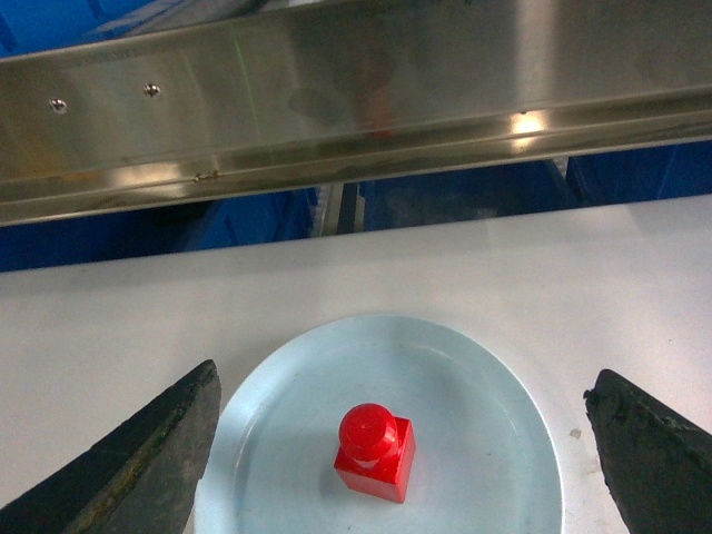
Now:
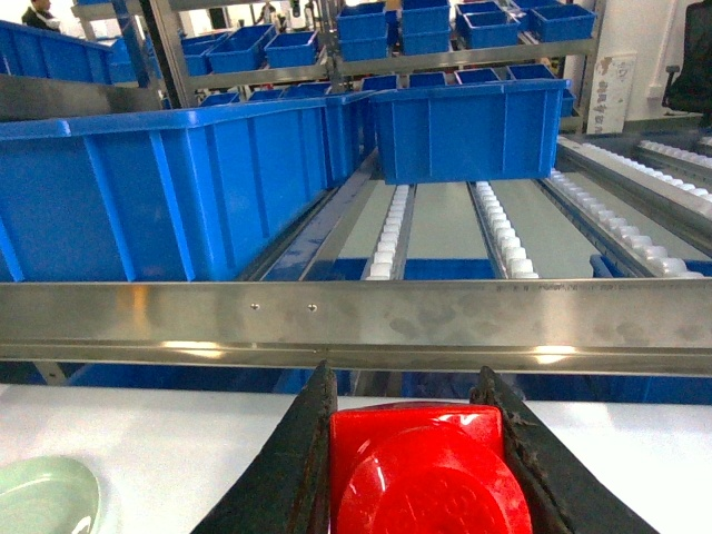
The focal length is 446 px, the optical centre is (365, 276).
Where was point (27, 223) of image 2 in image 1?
out of view
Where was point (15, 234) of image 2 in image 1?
out of view
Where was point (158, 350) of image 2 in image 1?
out of view
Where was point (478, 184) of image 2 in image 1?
out of view
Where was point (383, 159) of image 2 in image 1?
out of view
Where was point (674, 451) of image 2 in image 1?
out of view
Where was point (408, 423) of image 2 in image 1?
on the gripper
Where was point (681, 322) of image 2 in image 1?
out of view
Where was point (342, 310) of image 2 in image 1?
[203, 89]
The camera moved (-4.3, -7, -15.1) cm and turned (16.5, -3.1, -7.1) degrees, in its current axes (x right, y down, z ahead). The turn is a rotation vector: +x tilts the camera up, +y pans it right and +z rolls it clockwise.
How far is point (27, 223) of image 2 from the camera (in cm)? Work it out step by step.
Same point in image 1: out of view, so can't triangulate
Depth ≈ 43.1 cm
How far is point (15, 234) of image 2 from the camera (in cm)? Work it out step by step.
Same point in image 1: out of view, so can't triangulate
Depth ≈ 43.9 cm
